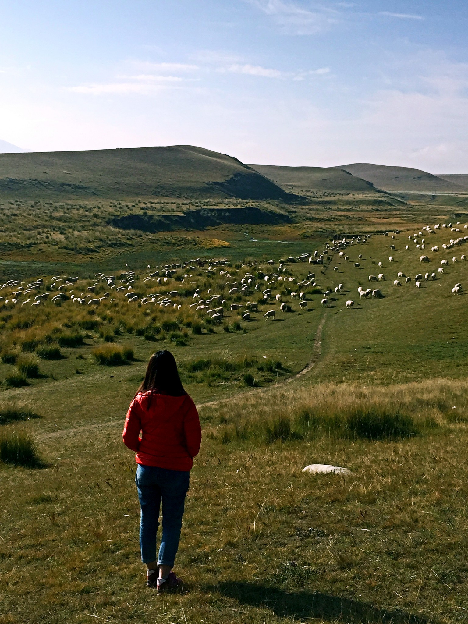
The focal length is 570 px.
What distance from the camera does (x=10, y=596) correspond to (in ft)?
16.9

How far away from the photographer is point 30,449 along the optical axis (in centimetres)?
1025

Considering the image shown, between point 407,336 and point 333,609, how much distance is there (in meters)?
18.3

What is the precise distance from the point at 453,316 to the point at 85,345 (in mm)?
15268

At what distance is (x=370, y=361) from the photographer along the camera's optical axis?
1880cm

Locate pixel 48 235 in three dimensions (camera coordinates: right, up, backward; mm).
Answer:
(-19099, 7907, -59312)

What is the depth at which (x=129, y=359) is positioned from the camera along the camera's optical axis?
20953 mm

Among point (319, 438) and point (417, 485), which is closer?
point (417, 485)

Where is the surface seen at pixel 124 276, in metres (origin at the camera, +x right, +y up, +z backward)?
(-8.02, 2.58, -42.09)

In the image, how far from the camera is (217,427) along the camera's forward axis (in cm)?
1162

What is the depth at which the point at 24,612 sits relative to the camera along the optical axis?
487 cm

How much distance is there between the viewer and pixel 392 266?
129 feet

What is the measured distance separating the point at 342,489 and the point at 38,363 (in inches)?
619

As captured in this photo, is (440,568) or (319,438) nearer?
(440,568)

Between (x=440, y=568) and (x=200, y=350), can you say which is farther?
(x=200, y=350)

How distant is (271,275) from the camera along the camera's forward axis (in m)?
40.2

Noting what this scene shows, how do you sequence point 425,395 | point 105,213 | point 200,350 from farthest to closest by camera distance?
point 105,213, point 200,350, point 425,395

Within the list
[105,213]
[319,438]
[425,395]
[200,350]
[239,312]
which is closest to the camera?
[319,438]

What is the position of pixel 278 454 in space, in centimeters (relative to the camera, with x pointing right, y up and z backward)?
(70, -227, -917)

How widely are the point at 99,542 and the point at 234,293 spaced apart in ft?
92.9

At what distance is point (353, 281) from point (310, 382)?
69.2ft

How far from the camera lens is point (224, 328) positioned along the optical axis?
85.8 ft

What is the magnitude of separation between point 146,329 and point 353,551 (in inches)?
815
